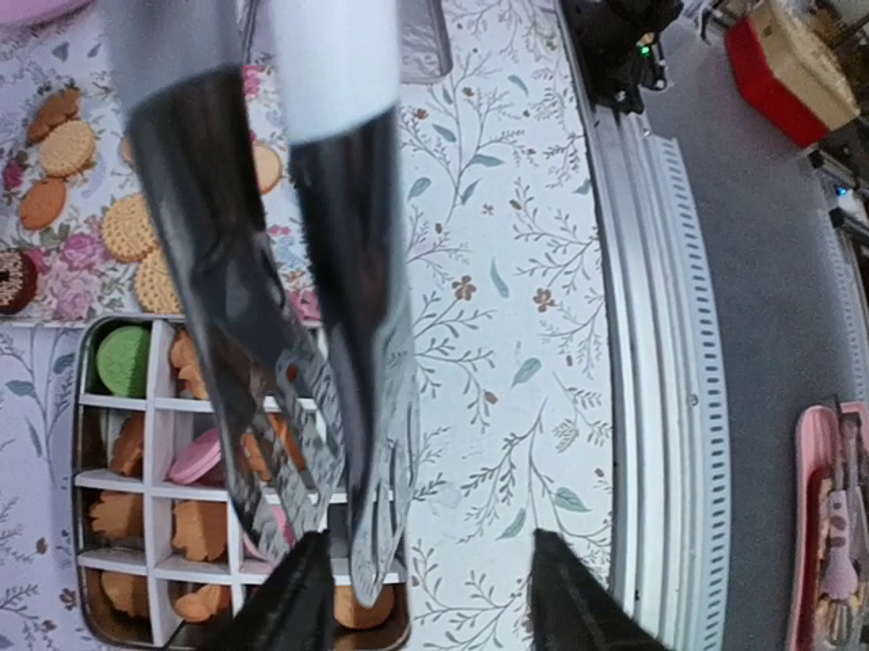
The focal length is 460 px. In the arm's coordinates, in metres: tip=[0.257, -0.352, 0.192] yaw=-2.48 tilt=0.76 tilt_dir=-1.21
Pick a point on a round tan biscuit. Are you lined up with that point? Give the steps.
Round tan biscuit: pixel (128, 229)
Going straight down, the gripper lands at: (348, 484)
Offset right in the picture ≈ -0.156 m
Offset up in the picture ≈ 0.149 m
Picture right, in the arm's axes = (cos(yaw), sin(yaw)) = (cos(-2.48), sin(-2.48)) = (-0.789, -0.614)
Picture up, in the arm's axes = (-sin(yaw), cos(yaw)) = (0.614, -0.789)
Move = offset right × picture right + offset up × picture up = -0.156 × (-0.789, -0.614) + 0.149 × (0.614, -0.789) = (0.215, -0.022) m
New position = tip + move = (0.257, -0.352) + (0.215, -0.022) = (0.472, -0.374) m
Length of the move = √(0.215² + (-0.022)²) = 0.216 m
Lined up (within 0.02 m)? 0.216 ≥ 0.02, so no
